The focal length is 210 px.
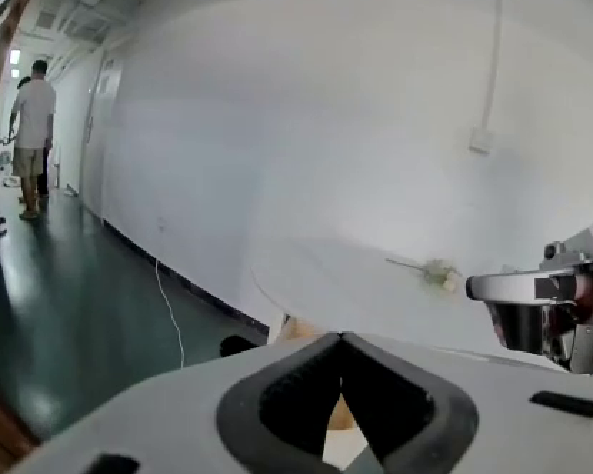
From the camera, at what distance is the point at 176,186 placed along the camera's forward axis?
1.422m

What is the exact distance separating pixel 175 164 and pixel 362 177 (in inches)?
49.75

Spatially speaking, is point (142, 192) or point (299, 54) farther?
point (142, 192)

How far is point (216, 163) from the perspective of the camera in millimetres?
1234

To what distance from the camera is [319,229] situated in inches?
40.49

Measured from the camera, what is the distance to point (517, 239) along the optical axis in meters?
0.639

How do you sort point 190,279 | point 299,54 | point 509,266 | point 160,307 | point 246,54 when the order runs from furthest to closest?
point 190,279, point 160,307, point 246,54, point 299,54, point 509,266

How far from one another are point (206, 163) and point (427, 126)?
48.20 inches

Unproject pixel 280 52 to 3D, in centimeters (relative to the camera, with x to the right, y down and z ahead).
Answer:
(-12.4, -98.9, 95.0)

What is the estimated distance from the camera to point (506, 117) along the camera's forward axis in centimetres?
57.0

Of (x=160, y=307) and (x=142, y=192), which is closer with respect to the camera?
(x=160, y=307)

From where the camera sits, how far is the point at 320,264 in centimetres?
66.3

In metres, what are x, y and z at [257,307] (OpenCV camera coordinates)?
(-0.240, 0.428, 1.295)

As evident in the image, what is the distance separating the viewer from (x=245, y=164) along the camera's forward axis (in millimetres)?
1149

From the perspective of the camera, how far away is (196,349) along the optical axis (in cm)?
111.1

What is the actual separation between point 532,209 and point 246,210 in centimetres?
141.4

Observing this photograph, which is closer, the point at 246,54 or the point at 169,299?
the point at 246,54

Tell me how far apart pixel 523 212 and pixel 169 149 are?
2106mm

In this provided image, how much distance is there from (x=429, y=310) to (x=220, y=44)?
1.790 m

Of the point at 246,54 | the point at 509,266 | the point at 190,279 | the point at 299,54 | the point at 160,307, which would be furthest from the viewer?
the point at 190,279

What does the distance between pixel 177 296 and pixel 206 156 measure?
3.204 ft

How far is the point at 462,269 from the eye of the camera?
0.773m

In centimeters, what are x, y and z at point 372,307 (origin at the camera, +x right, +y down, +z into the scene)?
(17.6, 17.2, 47.9)
